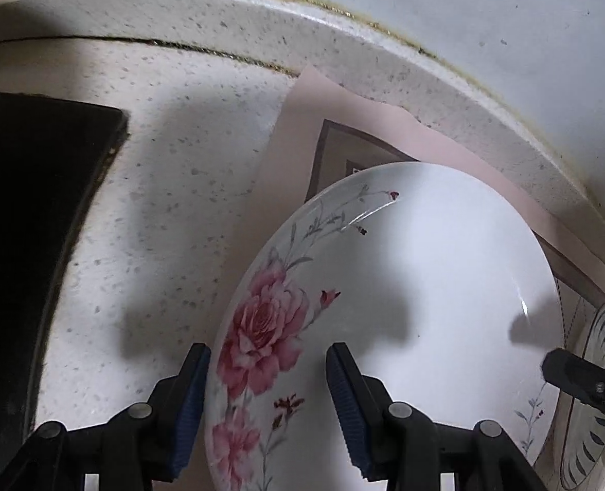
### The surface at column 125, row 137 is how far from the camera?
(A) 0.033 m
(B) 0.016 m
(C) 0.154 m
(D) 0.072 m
C

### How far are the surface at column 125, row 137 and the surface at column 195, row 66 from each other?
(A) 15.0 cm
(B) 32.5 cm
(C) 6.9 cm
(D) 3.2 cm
C

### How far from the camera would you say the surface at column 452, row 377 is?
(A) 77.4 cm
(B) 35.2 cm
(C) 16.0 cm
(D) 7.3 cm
C

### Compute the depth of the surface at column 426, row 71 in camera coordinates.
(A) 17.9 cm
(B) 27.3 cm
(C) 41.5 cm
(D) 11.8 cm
A

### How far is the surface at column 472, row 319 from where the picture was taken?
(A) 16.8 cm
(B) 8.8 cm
A

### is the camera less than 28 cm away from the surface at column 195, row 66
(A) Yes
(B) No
A

